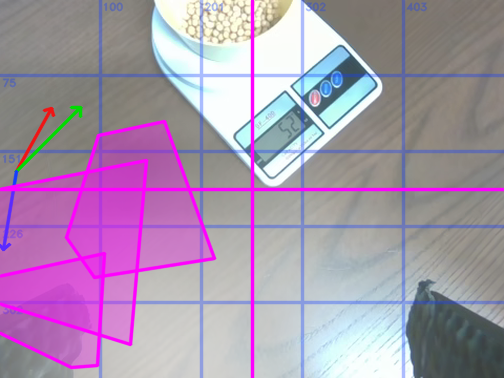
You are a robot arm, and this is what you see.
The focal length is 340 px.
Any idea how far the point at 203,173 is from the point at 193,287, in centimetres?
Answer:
10.6 cm.
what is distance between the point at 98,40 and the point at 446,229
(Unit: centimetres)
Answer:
40.1 cm.
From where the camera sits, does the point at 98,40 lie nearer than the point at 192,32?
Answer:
No.
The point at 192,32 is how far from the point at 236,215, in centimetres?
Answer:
16.7 cm.
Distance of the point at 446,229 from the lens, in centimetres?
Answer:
31.8 cm.
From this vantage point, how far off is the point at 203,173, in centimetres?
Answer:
33.1 cm.
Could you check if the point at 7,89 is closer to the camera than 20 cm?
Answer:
No.
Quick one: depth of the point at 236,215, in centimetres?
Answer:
32.3 cm.
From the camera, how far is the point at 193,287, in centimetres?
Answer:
31.1 cm.
